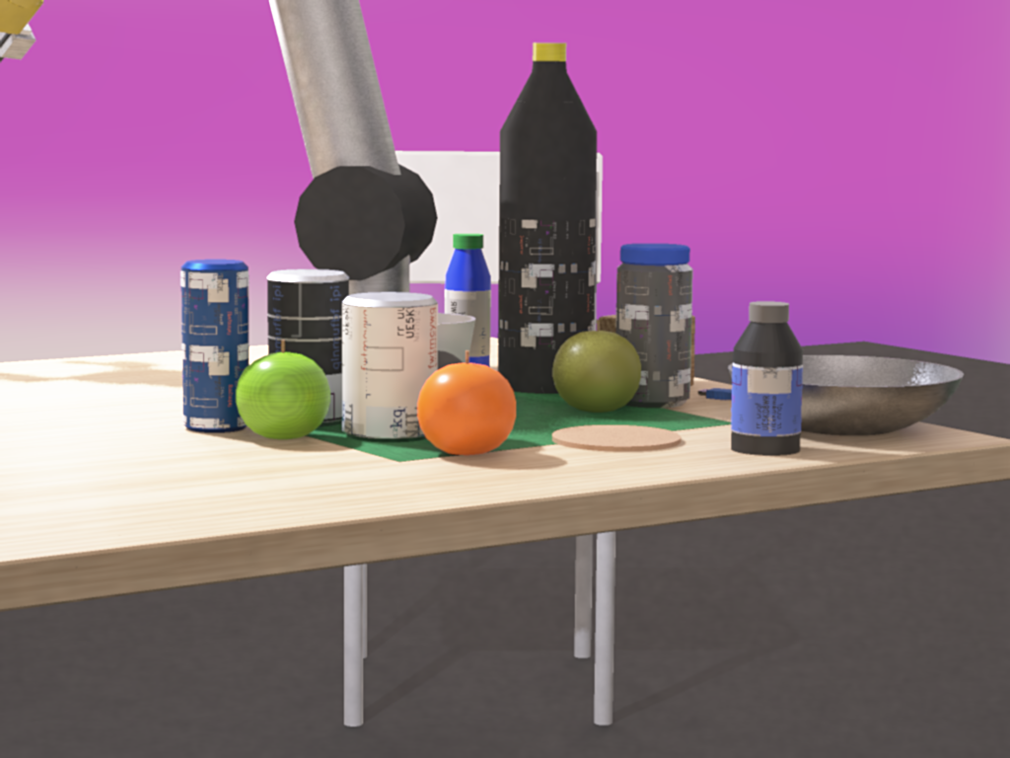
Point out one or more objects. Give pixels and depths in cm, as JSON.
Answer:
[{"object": "bottle", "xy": [766, 384], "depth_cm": 161.0}, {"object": "plug", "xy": [716, 394], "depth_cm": 189.7}]

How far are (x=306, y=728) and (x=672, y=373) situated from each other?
155.0 cm

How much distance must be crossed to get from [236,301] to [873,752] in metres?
1.745

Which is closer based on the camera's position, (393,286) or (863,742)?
(393,286)

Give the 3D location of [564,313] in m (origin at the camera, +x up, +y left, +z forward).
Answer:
(0.059, -0.053, 1.915)

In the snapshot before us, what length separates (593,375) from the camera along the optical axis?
5.840ft

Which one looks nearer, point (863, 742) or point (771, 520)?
point (863, 742)

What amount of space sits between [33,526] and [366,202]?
2.034 ft

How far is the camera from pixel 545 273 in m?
1.907

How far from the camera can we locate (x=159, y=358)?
2.135m

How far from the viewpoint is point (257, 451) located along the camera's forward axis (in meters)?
1.615

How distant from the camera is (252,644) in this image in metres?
3.703

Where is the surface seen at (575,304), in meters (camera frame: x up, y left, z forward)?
(0.067, -0.063, 1.919)

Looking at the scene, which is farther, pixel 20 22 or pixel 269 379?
pixel 20 22

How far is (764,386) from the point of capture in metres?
1.611

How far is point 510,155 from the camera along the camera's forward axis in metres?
1.909

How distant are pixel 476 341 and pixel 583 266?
17.9 cm

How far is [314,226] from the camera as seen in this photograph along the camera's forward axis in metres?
1.896
